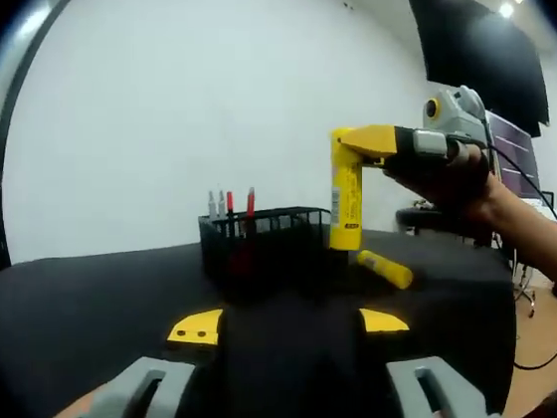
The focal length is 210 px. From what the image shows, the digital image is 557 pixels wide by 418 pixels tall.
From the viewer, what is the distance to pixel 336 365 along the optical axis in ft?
0.41

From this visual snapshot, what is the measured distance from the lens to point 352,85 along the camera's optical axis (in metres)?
0.90

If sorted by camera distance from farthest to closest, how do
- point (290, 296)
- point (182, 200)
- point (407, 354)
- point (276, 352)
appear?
point (182, 200) → point (290, 296) → point (276, 352) → point (407, 354)

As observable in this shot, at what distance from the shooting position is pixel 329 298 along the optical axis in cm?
24.1

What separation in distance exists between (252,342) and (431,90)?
2462 millimetres

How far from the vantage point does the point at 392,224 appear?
116.9 cm

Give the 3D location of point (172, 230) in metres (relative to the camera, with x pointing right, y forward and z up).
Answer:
(-0.304, 0.548, -0.058)

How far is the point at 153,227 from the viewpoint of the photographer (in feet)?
1.70

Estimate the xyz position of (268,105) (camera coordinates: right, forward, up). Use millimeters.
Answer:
(-40, 685, 365)

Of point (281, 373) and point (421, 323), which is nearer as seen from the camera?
point (281, 373)

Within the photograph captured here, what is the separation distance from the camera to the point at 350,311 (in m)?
0.21

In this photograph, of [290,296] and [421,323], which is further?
[290,296]

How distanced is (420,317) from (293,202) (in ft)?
2.07

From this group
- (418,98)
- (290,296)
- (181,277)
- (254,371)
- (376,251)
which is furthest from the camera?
(418,98)

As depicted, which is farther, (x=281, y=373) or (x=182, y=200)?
(x=182, y=200)

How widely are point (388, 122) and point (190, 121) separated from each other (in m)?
1.08

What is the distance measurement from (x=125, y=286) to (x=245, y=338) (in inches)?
9.47

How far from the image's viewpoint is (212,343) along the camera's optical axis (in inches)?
2.97

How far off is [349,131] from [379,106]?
1.14 meters

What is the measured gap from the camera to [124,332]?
0.488 feet

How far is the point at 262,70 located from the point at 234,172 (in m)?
0.41

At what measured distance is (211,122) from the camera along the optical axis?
1.928 ft

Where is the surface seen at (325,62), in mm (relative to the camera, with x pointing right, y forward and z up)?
(214, 806, 701)
